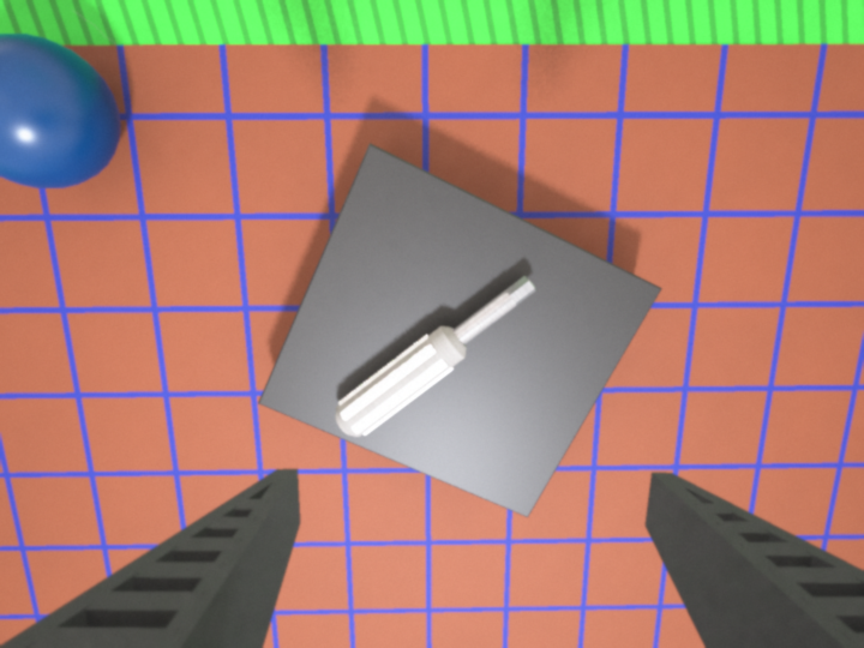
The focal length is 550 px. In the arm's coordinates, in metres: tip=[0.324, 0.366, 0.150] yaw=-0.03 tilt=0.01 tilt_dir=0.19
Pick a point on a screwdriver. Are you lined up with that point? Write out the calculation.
Screwdriver: pixel (420, 366)
Where the gripper would land: (449, 346)
Gap right in the picture ≈ -0.012 m
Gap up in the picture ≈ -0.008 m
Picture right, in the arm's axes = (cos(yaw), sin(yaw)) = (cos(-0.03), sin(-0.03)) = (1.000, -0.030)
Picture up, in the arm's axes = (-sin(yaw), cos(yaw)) = (0.030, 1.000)
Move = gap right × picture right + gap up × picture up = -0.012 × (1.000, -0.030) + (-0.008) × (0.030, 1.000) = (-0.012, -0.008) m
Goal = tip + move = (0.324, 0.366) + (-0.012, -0.008) = (0.312, 0.358) m
Length of the move = √((-0.012)² + (-0.008)²) = 0.014 m
Lined up (within 0.02 m)? 0.014 < 0.02, so yes
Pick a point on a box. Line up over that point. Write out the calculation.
Box: pixel (430, 280)
Where the gripper would land: (449, 346)
Gap right in the picture ≈ -0.009 m
Gap up in the picture ≈ 0.025 m
Picture right, in the arm's axes = (cos(yaw), sin(yaw)) = (cos(-0.03), sin(-0.03)) = (1.000, -0.030)
Picture up, in the arm's axes = (-sin(yaw), cos(yaw)) = (0.030, 1.000)
Move = gap right × picture right + gap up × picture up = -0.009 × (1.000, -0.030) + 0.025 × (0.030, 1.000) = (-0.008, 0.025) m
Goal = tip + move = (0.324, 0.366) + (-0.008, 0.025) = (0.316, 0.391) m
Length of the move = √((-0.008)² + 0.025²) = 0.026 m
Lined up already (within 0.02 m)? 0.026 ≥ 0.02, so no
